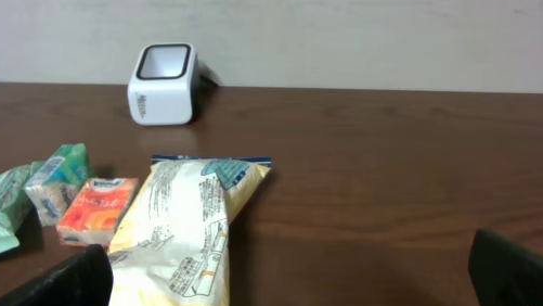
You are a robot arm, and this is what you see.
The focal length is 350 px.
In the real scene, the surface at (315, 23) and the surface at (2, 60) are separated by 583 millimeters, point to point.
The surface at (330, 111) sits 534 millimeters from the camera.
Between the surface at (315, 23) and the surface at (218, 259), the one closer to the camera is the surface at (218, 259).
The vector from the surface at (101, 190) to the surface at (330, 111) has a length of 331 millimeters.
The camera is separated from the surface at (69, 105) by 583 millimeters.
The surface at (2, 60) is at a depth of 660 millimeters.
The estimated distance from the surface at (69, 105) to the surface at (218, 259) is 479 millimeters.
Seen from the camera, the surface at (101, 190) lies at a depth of 347 millimeters.
